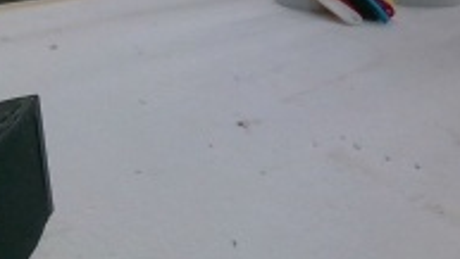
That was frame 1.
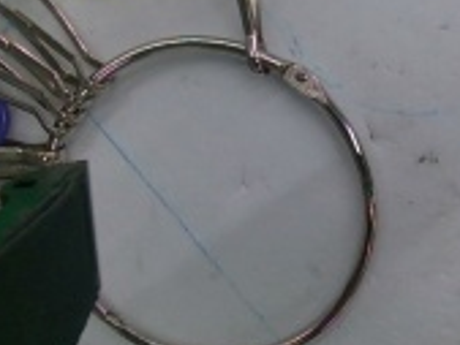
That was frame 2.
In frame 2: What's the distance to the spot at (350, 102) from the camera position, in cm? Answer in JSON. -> {"value_cm": 15.1}
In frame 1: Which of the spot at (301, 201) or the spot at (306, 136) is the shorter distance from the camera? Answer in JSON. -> {"value": "spot at (301, 201)"}
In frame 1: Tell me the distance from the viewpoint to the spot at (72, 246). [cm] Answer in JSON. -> {"value_cm": 19.0}
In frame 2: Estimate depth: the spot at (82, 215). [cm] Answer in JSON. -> {"value_cm": 10.0}
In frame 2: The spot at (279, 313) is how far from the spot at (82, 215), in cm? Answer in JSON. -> {"value_cm": 7.8}
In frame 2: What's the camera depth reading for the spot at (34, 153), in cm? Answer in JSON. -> {"value_cm": 16.2}
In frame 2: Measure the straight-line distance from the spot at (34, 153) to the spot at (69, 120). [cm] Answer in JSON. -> {"value_cm": 1.3}
